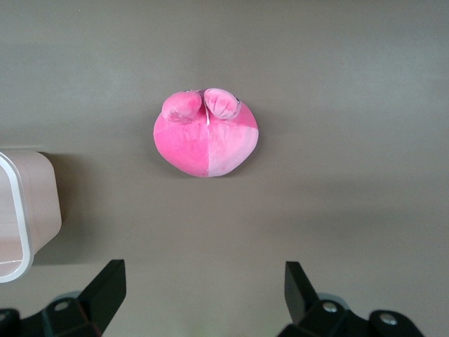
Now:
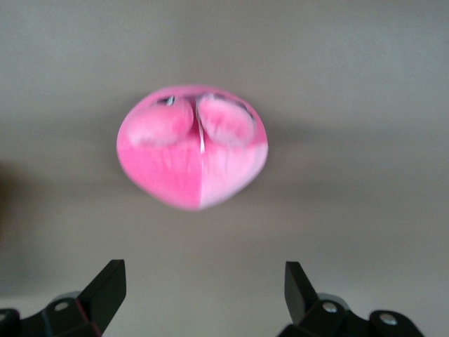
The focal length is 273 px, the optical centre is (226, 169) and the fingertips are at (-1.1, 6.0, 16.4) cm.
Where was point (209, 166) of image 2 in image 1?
[212, 134]
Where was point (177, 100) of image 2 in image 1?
[191, 90]
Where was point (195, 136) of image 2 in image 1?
[203, 116]
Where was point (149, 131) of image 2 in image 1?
[175, 107]
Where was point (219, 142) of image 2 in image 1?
[217, 114]
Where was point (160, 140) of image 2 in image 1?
[181, 113]
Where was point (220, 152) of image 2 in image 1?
[220, 125]
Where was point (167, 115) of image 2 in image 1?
[185, 96]
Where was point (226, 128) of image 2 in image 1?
[220, 104]
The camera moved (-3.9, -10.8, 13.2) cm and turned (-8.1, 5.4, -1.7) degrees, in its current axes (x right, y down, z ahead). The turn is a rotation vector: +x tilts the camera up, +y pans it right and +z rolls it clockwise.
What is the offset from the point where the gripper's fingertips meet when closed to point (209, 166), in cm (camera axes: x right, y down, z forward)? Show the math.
Same point in image 1: (212, 134)
Lens distortion: small
Corrected for the turn = (212, 134) rotated by (8.1, -5.4, 1.7) degrees = (187, 92)
Parallax in y = 92 - 166 = -74 px
Pixels from centre = 92 - 169 = -77 px
Depth = (focal length * move down - pixels from centre * move ahead) / parallax = (273 * (-10.8) - (-77) * 13.2) / (-74) = (-2948.4 - (-1016.4)) / (-74) = -1932 / (-74) = 26.1 cm
Right of the camera = (x - centre x) * depth / focal length = (209 - 226) * 26.1 / 273 = -1.6 cm
Down from the camera = (y - centre y) * depth / focal length = (166 - 169) * 26.1 / 273 = -0.3 cm
Offset = (right, down, depth) - fingertips = (-1.6, -0.3, 26.1) - (-1.1, 6.0, 16.4) = (-0.5, -6.3, 9.7) cm
Between the fingers? no
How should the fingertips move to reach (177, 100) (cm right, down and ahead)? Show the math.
Same point in image 1: (191, 90)
Lens distortion: small
Corrected for the turn = (191, 90) rotated by (8.1, -5.4, 1.7) degrees = (165, 43)
Parallax in y = 43 - 100 = -57 px
Pixels from centre = 43 - 169 = -126 px
Depth = (focal length * move down - pixels from centre * move ahead) / parallax = (273 * (-10.8) - (-126) * 13.2) / (-57) = (-2948.4 - (-1663.2)) / (-57) = -1285.2 / (-57) = 22.5 cm
Right of the camera = (x - centre x) * depth / focal length = (177 - 226) * 22.5 / 273 = -4.0 cm
Down from the camera = (y - centre y) * depth / focal length = (100 - 169) * 22.5 / 273 = -5.7 cm
Offset = (right, down, depth) - fingertips = (-4.0, -5.7, 22.5) - (-1.1, 6.0, 16.4) = (-2.9, -11.7, 6.1) cm
Between the fingers? no
